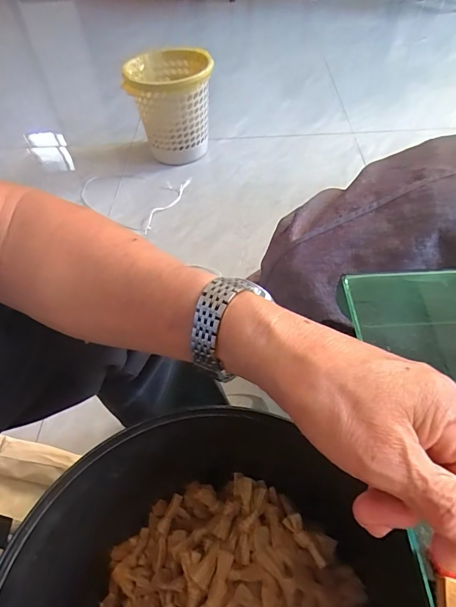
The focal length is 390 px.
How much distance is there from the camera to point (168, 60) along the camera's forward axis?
1.160 metres

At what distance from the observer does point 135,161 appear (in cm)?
129.3

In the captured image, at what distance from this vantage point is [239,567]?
411mm

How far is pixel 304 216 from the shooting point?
0.735 meters

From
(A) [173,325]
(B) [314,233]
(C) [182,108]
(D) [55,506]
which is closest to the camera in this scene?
(A) [173,325]

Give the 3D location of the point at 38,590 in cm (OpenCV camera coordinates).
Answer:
(-16.4, 24.8, 33.8)

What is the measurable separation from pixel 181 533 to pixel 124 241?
37.7 centimetres

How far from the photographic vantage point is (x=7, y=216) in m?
0.262

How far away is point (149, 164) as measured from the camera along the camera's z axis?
49.55 inches

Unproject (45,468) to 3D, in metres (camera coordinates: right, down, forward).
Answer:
(-0.320, 0.289, 0.686)

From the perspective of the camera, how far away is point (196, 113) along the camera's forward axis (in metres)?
1.131

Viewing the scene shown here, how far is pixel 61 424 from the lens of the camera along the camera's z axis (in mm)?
775

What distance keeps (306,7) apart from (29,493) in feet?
7.193

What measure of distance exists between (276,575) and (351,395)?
12.74 inches

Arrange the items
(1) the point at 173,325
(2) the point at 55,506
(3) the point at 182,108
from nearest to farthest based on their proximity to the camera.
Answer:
(1) the point at 173,325, (2) the point at 55,506, (3) the point at 182,108

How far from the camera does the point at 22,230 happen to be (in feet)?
0.859

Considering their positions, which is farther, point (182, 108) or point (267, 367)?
point (182, 108)

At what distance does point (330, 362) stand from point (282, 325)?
31 millimetres

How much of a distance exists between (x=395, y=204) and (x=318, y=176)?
81.1 centimetres

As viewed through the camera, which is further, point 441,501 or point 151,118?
point 151,118

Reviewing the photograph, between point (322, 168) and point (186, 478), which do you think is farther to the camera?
point (322, 168)

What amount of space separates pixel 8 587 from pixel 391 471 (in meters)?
0.304

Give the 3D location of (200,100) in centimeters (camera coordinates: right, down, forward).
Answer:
(-7.9, -57.6, 110.7)
